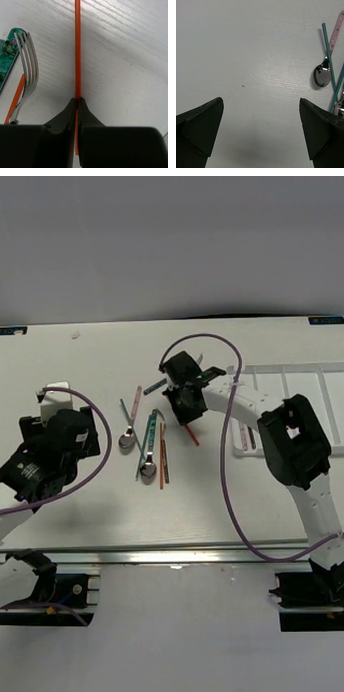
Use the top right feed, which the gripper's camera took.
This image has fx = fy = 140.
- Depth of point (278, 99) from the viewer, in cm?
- About 32.3 cm from the camera.
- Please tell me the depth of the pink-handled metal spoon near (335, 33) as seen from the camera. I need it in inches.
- Looks like 12.9 in.
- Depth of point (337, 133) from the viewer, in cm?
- About 6.7 cm from the camera.
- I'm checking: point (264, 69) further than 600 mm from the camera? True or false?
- False.
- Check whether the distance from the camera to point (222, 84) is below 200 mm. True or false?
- False.
